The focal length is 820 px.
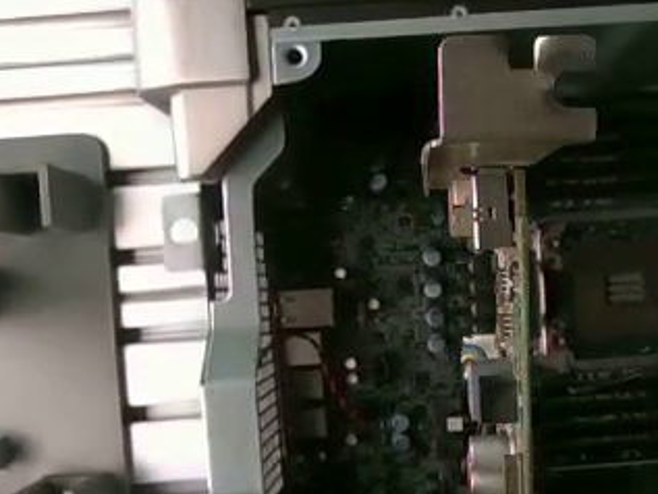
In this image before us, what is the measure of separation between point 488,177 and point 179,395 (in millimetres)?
311

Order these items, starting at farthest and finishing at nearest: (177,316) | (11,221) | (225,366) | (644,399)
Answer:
(177,316) → (11,221) → (644,399) → (225,366)

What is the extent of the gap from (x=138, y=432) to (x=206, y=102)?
225 mm

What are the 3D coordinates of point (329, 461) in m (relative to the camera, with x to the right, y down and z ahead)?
(0.000, 0.103, 0.389)

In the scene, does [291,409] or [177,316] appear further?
[177,316]

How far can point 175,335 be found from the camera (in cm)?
42.3

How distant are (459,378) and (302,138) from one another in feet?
0.46

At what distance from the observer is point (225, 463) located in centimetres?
24.7

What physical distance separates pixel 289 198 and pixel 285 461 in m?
0.12

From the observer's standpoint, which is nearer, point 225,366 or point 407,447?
point 225,366

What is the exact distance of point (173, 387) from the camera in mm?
422

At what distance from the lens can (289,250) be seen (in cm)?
39.5

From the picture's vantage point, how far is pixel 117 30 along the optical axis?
43.3 centimetres

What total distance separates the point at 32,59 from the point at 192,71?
8.55 inches

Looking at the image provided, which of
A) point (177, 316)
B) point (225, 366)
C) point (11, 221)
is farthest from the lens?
point (177, 316)

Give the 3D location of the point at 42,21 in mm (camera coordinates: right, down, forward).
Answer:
(-141, -111, 438)

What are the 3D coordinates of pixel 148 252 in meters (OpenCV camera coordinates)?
(-0.089, 0.003, 0.428)

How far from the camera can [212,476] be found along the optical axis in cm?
24.8

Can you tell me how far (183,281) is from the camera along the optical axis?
42.3 cm

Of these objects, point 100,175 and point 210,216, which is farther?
point 100,175

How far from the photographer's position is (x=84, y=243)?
42.6 centimetres

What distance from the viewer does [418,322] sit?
15.35 inches

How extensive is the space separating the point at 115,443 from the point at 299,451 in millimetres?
104
